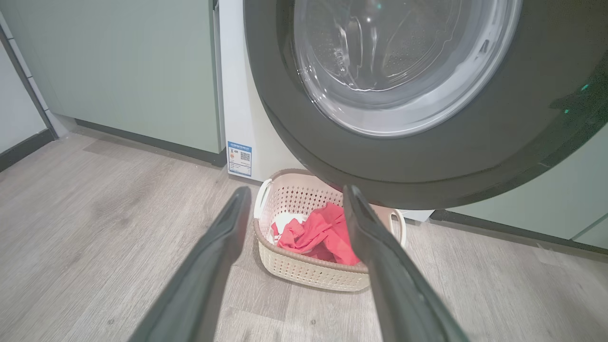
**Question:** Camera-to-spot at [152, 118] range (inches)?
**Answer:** 25.4

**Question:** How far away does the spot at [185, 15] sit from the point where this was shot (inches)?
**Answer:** 18.0

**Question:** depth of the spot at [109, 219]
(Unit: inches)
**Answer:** 22.7

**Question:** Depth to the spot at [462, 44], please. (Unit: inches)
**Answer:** 16.0

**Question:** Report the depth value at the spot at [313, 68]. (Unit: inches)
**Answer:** 18.9

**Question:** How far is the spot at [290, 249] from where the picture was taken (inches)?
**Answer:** 18.9

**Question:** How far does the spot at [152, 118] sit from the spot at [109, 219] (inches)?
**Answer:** 11.4

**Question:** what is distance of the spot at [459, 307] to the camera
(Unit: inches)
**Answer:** 21.7

